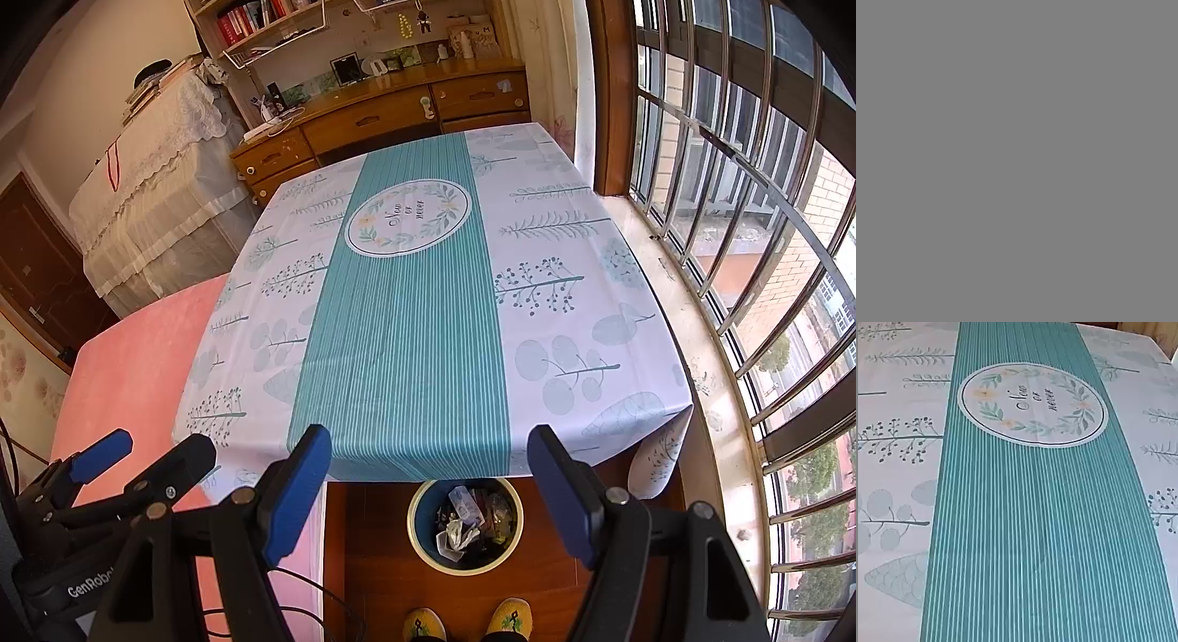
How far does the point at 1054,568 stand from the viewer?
1.092 ft

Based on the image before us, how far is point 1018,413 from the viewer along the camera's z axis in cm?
48.3

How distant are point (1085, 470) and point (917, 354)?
33.4cm

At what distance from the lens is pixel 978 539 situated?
1.124 ft

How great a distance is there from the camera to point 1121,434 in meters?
0.48

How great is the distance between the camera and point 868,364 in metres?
0.54

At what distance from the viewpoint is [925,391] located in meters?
0.50

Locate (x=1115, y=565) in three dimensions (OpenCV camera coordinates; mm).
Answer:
(94, 76, 344)

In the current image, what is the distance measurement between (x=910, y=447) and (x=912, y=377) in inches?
6.23

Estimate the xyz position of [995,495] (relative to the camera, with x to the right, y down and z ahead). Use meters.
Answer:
(-0.023, 0.014, 0.383)

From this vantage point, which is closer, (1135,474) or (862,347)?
(1135,474)

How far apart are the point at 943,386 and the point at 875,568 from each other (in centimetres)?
29.3

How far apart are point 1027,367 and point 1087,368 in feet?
0.33

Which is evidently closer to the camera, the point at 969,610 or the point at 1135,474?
the point at 969,610

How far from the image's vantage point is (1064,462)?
0.43m

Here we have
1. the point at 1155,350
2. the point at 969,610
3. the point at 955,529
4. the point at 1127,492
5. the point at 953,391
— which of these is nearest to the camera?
the point at 969,610

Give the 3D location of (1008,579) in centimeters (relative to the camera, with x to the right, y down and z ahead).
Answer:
(-0.8, 8.4, 31.9)

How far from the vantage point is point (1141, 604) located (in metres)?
0.32

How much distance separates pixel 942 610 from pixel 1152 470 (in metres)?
0.30

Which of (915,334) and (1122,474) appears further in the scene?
(915,334)

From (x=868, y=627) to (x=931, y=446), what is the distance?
0.719ft

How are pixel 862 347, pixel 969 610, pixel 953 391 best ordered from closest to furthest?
1. pixel 969 610
2. pixel 953 391
3. pixel 862 347

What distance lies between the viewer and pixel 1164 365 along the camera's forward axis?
0.67 meters
